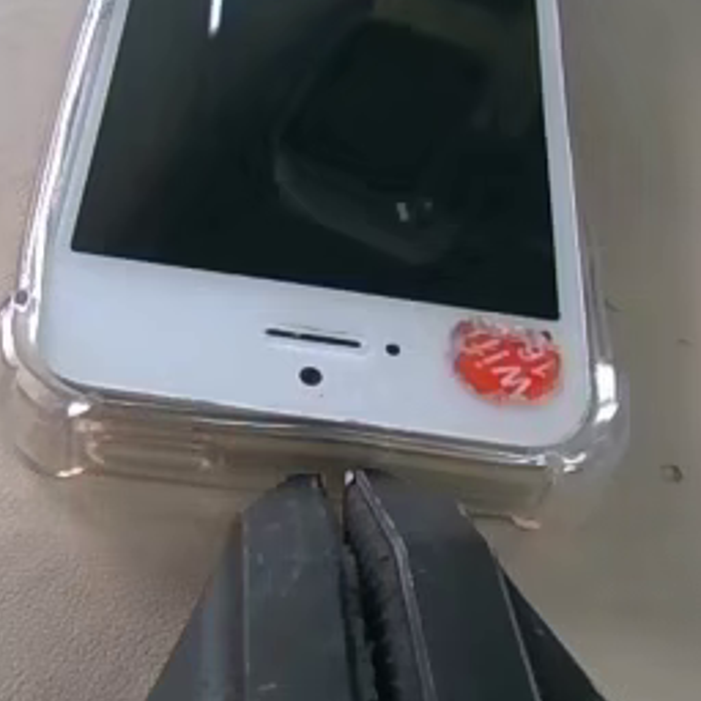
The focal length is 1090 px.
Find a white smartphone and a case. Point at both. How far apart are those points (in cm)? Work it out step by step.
White smartphone: at (286, 253), depth: about 10.7 cm
Case: at (75, 431), depth: about 10.0 cm
Offset in the image plane: about 2.6 cm
Depth offset = 10.7 - 10.0 = 0.7 cm
Distance = sqrt(offset in the image plane^2 + depth offset^2) = sqrt(2.6^2 + 0.7^2) = 2.7 cm
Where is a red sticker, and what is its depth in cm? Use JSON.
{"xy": [505, 362], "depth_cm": 10.5}
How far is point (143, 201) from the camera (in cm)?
10.9
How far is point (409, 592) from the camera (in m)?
0.077
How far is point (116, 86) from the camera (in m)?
0.119
